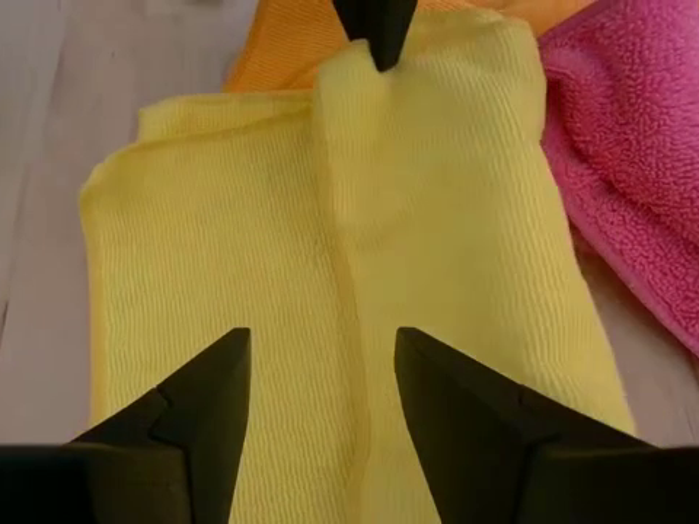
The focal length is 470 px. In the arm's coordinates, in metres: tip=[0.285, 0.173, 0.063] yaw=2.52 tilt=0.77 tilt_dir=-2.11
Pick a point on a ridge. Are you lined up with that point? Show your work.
Ridge: at (366, 88)
Going straight down, the gripper lands at: (332, 392)
Gap right in the image ≈ 0.018 m
Gap up in the image ≈ 0.112 m
Image right, in the arm's axes = (cos(yaw), sin(yaw)) = (cos(2.52), sin(2.52)) = (-0.813, 0.582)
Image up, in the arm's axes = (-sin(yaw), cos(yaw)) = (-0.582, -0.813)
Move = gap right × image right + gap up × image up = 0.018 × (-0.813, 0.582) + 0.112 × (-0.582, -0.813) = (-0.080, -0.081) m
Goal = tip + move = (0.285, 0.173) + (-0.080, -0.081) = (0.205, 0.092) m
Length of the move = √((-0.080)² + (-0.081)²) = 0.114 m
Lined up (within 0.02 m)? 0.114 ≥ 0.02, so no
